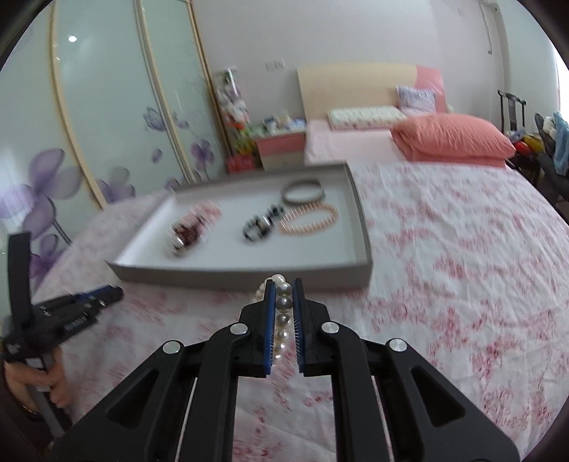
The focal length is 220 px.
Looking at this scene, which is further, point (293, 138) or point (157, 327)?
point (293, 138)

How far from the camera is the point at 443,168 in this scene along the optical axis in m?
0.32

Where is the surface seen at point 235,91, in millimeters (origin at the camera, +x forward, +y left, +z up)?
(1710, 456, 1301)

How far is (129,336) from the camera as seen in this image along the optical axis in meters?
0.17

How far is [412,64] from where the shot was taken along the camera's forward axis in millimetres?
1379

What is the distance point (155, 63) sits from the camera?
1.00m

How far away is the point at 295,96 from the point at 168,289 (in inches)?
84.31

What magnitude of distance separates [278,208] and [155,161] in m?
1.33

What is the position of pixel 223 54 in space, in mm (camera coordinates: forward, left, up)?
(1602, 603, 1765)

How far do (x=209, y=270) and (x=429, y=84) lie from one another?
241.6 cm

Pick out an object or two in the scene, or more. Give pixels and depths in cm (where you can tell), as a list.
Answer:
- peach pearl bracelet [309, 220]
- grey bangle [302, 190]
- orange pillow [452, 140]: 76.2 cm
- white pearl bracelet [283, 320]

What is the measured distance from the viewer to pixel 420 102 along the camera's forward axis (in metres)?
1.46

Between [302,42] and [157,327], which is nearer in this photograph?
[157,327]

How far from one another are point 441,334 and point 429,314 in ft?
0.07

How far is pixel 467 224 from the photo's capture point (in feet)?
0.66

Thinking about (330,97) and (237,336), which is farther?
(330,97)

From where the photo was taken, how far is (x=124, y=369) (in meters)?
0.14

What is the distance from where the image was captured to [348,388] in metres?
0.04
